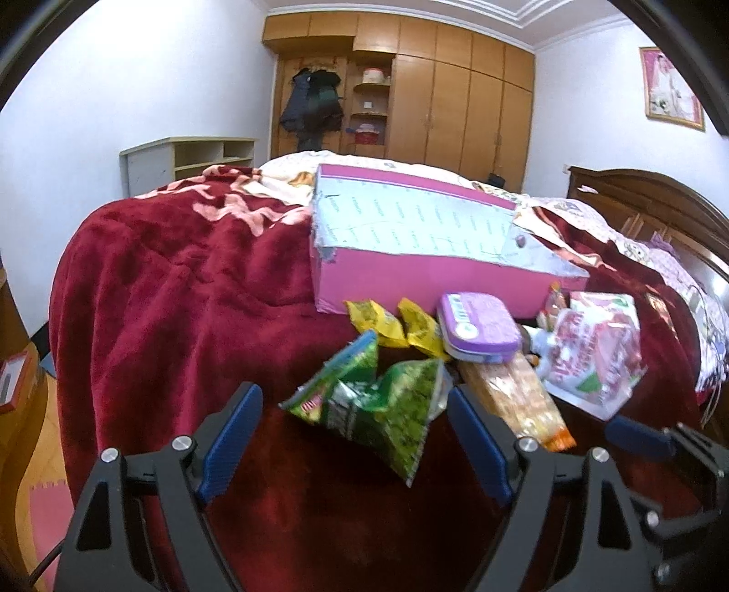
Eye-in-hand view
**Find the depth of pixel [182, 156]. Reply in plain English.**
The camera is 119.4 centimeters from pixel [182, 156].

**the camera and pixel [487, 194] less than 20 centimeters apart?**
no

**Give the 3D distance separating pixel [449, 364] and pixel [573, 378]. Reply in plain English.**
Roughly 9.3 centimeters.

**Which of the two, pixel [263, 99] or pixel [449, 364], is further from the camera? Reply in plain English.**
I'd go with pixel [263, 99].

